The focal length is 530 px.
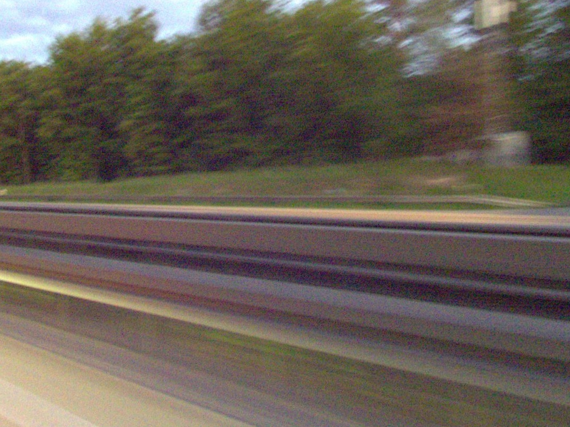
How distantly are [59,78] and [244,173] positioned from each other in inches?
1292

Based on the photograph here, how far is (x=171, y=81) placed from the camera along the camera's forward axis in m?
49.1

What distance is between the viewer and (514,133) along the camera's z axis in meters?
40.7

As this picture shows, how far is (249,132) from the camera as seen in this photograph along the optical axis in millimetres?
46944

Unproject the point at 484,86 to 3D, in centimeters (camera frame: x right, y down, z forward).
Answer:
(1087, -689, 3062)

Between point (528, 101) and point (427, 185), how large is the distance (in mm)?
22445

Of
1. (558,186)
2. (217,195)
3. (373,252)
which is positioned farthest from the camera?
(217,195)

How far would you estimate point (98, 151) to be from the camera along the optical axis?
5917 centimetres

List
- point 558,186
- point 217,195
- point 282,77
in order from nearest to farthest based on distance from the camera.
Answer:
point 558,186 < point 217,195 < point 282,77

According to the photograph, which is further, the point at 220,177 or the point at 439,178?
the point at 220,177

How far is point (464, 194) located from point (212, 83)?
22936mm

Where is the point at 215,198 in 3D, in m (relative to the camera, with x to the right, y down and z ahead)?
(-5.05, -1.06, 37.94)

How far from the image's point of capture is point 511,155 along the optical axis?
33.1m

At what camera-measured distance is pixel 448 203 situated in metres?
31.2

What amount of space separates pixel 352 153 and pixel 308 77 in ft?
22.2

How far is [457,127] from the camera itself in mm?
31749

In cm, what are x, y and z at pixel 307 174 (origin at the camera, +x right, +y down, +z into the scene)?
(147, -267, 3751)

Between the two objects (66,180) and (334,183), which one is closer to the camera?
(334,183)

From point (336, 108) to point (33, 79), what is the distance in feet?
129

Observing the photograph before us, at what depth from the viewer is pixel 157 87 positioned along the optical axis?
167 ft

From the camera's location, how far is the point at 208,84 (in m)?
44.5

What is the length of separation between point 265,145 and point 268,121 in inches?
172
